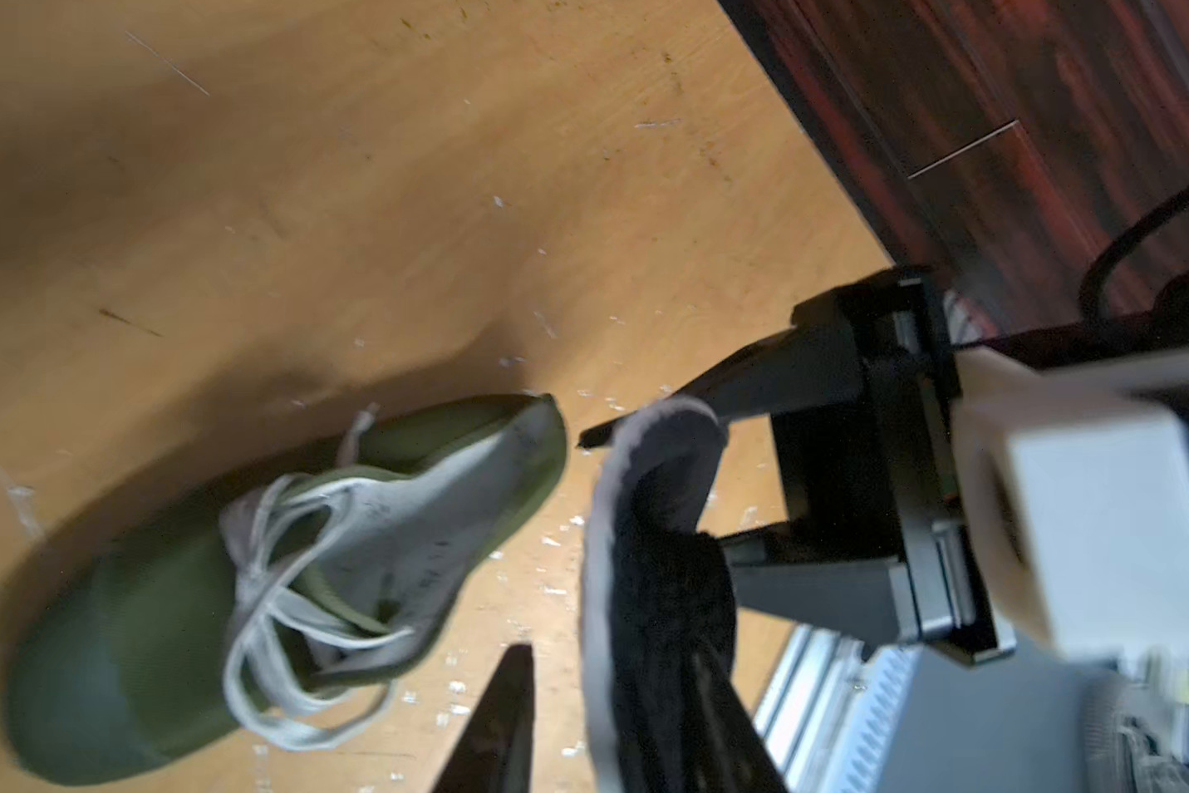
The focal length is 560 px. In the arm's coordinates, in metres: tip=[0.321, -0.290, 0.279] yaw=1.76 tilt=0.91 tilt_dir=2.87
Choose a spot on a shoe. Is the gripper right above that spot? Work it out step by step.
Shoe: at (292, 524)
Where the gripper would land: (358, 581)
Offset right in the image ~ -0.041 m
Offset up in the image ~ 0.025 m
Image right, in the arm's axes = (cos(yaw), sin(yaw)) = (cos(1.76), sin(1.76)) = (-0.188, 0.982)
Image up, in the arm's axes = (-sin(yaw), cos(yaw)) = (-0.982, -0.188)
Move = offset right * image right + offset up * image up = -0.041 * (-0.188, 0.982) + 0.025 * (-0.982, -0.188) = (-0.017, -0.045) m
New position = tip + move = (0.321, -0.290) + (-0.017, -0.045) = (0.304, -0.335) m
Length of the move = sqrt((-0.017)**2 + (-0.045)**2) = 0.048 m
Lined up (within 0.02 m)? 0.048 >= 0.02, so no
